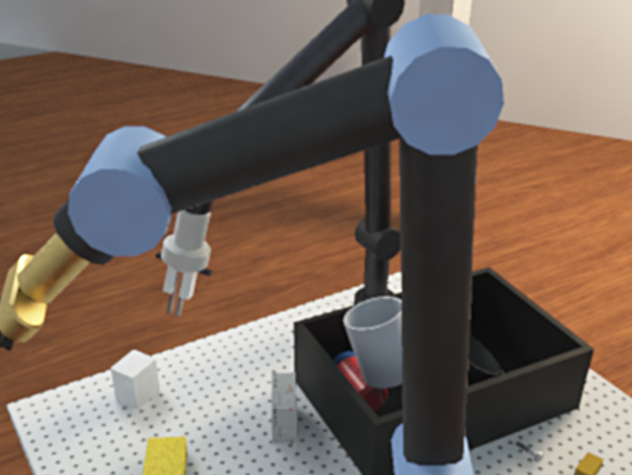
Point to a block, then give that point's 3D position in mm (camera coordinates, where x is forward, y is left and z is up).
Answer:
[136,378], at (1196, 278, -219)

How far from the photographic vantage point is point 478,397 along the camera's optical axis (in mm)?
1100

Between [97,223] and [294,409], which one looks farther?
[294,409]

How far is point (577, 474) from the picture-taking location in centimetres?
109.7

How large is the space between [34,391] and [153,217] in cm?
182.1

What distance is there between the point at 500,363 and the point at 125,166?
2.794ft

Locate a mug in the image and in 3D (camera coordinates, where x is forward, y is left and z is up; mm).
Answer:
(377, 342), at (1120, -89, -151)

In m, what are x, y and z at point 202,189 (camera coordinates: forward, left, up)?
(0.693, 0.100, 0.042)

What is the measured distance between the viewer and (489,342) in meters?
1.378

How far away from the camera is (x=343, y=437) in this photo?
3.738 ft

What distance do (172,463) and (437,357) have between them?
0.493m

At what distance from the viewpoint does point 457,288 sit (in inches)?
28.58

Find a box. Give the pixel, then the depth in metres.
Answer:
(283, 406), 1.129 metres

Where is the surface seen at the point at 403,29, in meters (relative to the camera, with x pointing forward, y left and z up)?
(0.675, -0.074, 0.176)

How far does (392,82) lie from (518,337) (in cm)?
80.5

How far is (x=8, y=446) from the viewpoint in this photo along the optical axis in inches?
83.09

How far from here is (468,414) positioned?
1.107m

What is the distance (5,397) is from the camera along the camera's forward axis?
2.285 meters
